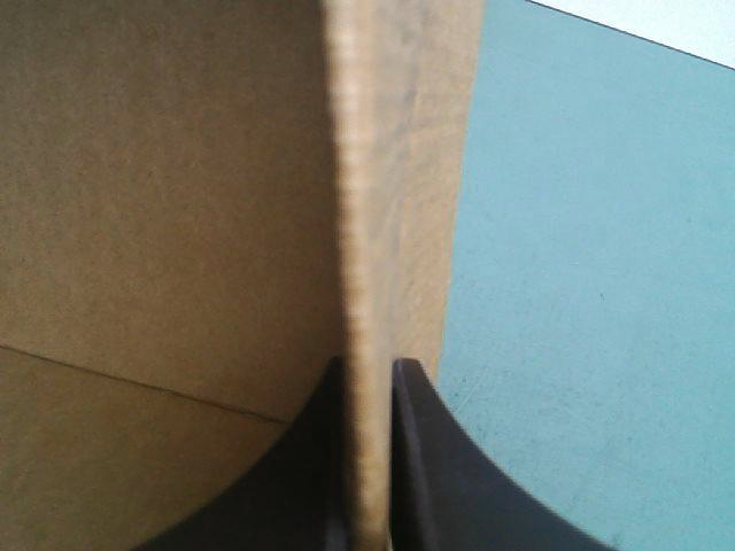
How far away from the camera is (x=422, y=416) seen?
0.304 feet

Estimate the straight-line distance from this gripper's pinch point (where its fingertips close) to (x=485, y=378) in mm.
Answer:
272

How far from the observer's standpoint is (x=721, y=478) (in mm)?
362

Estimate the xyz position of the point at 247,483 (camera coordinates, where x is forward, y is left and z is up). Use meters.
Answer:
(0.073, 0.015, -0.030)

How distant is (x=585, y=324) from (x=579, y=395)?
0.162 feet

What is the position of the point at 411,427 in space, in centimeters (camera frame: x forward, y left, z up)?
(8.9, -0.7, -2.8)

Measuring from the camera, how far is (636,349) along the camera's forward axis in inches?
15.38

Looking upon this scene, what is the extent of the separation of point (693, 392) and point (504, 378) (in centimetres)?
12.6

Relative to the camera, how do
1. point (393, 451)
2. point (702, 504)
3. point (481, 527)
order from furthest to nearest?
point (702, 504), point (393, 451), point (481, 527)

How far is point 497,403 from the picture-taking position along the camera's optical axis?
372 millimetres

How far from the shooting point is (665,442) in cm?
37.0

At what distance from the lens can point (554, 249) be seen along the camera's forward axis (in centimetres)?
41.4

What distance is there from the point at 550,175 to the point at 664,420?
187mm

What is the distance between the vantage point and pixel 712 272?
411 mm

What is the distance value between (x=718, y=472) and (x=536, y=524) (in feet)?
1.24

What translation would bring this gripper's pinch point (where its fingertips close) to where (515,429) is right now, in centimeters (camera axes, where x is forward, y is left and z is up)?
(24.4, -9.4, -8.4)

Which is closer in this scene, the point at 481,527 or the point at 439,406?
the point at 481,527

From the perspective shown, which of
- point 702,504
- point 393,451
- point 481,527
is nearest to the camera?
point 481,527

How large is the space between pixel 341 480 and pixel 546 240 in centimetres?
36.7

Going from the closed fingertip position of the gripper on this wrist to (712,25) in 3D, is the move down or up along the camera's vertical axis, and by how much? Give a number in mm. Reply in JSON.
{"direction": "up", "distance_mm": 224}

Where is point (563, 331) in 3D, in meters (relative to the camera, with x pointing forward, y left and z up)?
(0.392, -0.136, -0.057)

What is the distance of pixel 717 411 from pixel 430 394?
36.3 cm

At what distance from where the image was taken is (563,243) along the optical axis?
41.5 centimetres

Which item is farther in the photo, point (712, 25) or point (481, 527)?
point (712, 25)

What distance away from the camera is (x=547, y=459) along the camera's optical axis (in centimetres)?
36.1

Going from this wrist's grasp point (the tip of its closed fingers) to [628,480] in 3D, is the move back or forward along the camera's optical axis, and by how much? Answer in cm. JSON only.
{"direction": "forward", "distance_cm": 23.8}
